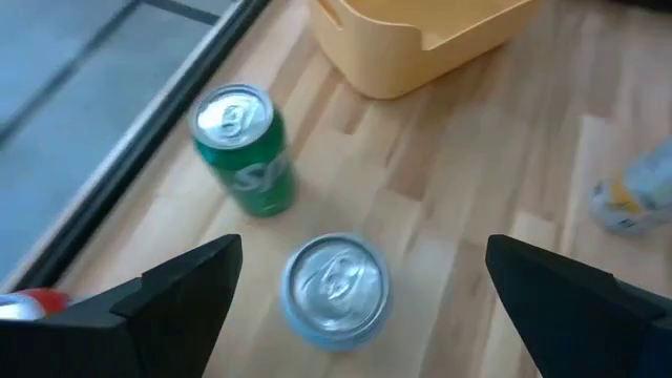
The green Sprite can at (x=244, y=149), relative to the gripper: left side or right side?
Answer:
left
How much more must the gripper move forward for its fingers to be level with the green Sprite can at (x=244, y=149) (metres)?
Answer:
about 0.12 m
